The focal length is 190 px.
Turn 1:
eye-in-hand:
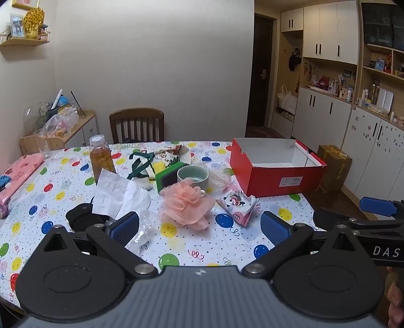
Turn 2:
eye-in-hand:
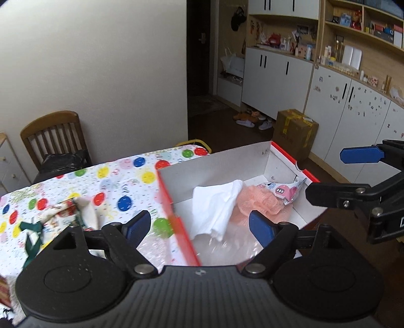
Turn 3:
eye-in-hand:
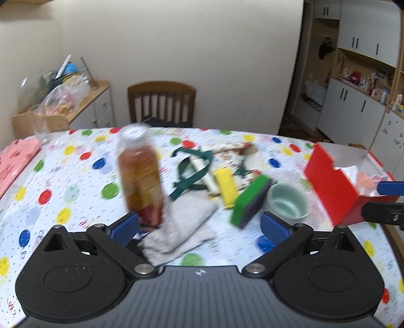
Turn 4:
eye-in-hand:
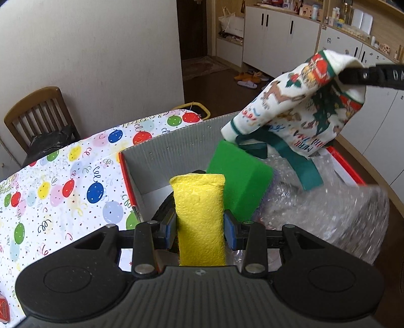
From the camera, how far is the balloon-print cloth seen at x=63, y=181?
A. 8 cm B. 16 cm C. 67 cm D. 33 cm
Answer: D
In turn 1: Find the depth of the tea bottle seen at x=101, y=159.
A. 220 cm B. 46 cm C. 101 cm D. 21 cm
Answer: B
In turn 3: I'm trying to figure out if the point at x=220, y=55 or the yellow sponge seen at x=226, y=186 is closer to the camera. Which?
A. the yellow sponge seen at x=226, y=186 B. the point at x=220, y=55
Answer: A
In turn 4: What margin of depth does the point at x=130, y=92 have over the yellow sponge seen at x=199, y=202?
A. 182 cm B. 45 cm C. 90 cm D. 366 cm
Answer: C
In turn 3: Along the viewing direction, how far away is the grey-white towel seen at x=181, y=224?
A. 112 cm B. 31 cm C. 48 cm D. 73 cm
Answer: B
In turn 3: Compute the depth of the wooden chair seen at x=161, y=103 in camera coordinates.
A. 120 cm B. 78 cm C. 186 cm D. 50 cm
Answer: A
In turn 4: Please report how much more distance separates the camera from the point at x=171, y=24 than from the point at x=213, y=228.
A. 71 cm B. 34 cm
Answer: A
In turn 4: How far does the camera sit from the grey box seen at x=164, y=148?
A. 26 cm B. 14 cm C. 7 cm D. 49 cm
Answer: A
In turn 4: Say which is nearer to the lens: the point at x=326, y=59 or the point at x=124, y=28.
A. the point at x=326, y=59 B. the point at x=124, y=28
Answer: A
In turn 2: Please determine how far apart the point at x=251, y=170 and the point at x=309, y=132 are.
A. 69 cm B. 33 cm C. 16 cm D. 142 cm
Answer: D
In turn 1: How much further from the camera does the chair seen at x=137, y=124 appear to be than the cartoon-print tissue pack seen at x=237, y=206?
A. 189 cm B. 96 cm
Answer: B
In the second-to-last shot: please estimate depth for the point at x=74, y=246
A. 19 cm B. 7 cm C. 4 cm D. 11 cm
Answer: B
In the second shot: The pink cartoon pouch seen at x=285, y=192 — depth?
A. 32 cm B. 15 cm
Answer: A
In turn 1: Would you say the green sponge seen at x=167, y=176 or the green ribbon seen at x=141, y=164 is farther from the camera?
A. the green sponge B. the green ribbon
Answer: B
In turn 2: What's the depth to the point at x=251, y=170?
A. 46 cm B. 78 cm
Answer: A
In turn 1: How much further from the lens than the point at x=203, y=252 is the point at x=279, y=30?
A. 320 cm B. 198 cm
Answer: B
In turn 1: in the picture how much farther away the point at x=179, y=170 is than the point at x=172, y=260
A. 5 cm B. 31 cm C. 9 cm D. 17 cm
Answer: D
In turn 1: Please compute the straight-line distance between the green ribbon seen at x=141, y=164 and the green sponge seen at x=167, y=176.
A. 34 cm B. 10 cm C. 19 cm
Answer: C
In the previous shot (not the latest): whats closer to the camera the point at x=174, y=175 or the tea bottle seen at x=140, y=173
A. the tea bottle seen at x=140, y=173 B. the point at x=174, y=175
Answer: A
